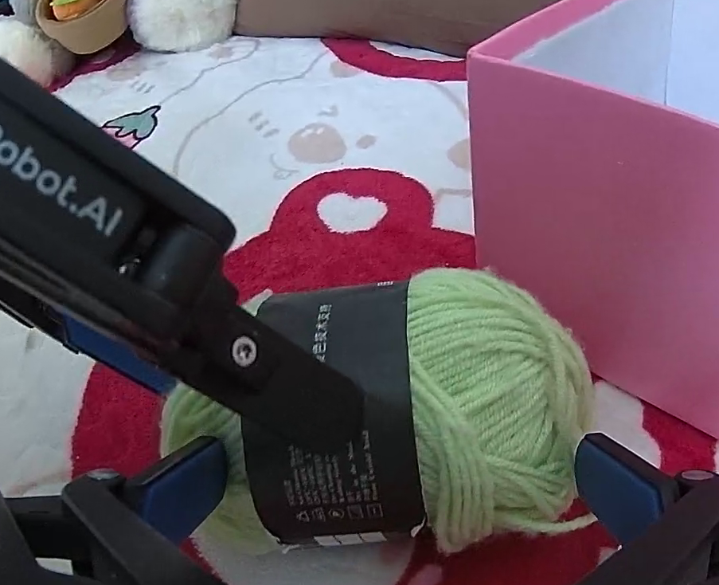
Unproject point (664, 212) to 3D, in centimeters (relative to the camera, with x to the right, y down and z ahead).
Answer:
(7.2, -1.9, 12.7)

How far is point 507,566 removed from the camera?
15.0 cm

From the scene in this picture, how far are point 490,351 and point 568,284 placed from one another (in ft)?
0.199

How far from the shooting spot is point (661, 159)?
0.119 meters

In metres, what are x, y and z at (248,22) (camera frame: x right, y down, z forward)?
(-0.102, -0.242, 0.491)

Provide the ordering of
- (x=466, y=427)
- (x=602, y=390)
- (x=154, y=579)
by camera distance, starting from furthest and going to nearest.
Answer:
(x=602, y=390), (x=466, y=427), (x=154, y=579)

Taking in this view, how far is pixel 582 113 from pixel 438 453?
0.277 feet

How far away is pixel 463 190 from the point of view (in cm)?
28.1

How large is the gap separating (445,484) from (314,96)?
31.6 centimetres

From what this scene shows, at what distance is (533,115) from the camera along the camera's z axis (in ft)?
0.460

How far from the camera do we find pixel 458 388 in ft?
0.398

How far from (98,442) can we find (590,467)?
0.170 meters

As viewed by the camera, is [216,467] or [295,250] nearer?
[216,467]

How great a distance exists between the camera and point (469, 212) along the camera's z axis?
26.9 cm

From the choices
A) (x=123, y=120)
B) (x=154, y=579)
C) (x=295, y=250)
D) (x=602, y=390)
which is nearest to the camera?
(x=154, y=579)

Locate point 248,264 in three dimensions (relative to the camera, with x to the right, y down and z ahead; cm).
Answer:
(-5.0, -1.3, 26.4)

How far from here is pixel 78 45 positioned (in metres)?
0.460

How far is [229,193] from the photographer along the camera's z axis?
0.309m

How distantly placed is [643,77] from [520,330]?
0.650 feet

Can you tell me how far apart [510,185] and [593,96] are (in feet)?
0.138

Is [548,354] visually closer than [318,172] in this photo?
Yes

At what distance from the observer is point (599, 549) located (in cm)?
14.8

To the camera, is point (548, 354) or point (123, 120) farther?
point (123, 120)
